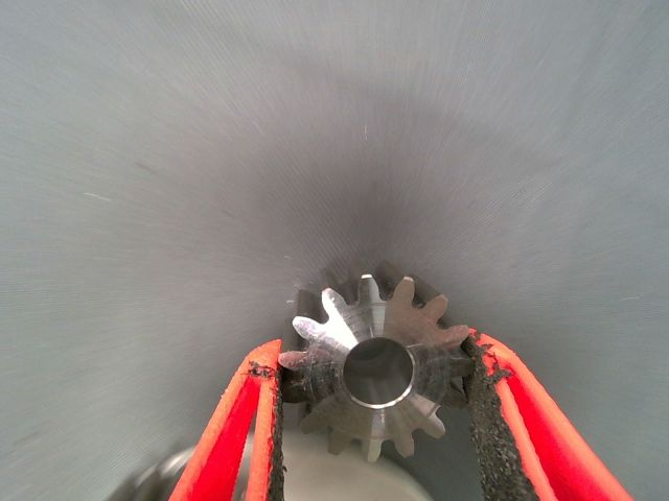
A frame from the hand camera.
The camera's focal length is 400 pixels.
Has the spot at [543, 197] got more than 0.25 metres of space between it and the camera? Answer yes or no.
No.
Depth-wise, the spot at [273, 388] or the spot at [515, 224]: which comes first? Answer in a sentence.
Weighing the spot at [273, 388] against the spot at [515, 224] for camera distance, the nearer is the spot at [273, 388].
Check whether the distance from the camera to the spot at [304, 156] is below 0.055 metres. Answer yes or no.
No.
From this vantage point, how far off is the spot at [534, 231]? Answer in a sentence.
The spot at [534, 231] appears at a camera distance of 0.105 metres.
